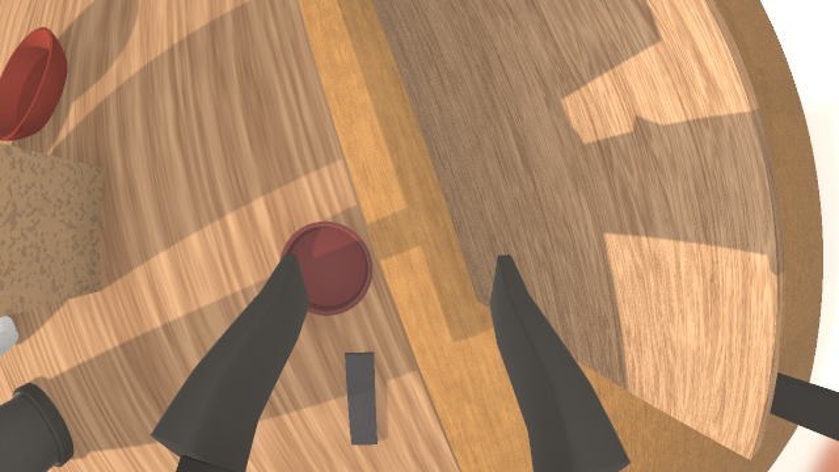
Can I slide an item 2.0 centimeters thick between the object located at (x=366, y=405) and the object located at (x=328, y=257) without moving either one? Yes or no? Yes
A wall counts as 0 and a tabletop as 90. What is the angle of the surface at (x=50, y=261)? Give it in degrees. Around 0°
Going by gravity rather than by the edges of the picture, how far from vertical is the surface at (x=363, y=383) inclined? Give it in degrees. Around 90°
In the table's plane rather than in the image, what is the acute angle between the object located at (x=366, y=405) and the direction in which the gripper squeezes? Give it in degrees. Around 89°
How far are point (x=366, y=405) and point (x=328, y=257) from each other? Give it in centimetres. Around 10.0 centimeters
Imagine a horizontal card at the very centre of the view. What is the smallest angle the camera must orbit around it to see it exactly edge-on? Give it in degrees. Around 81°
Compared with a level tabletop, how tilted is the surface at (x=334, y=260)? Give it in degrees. Around 0°
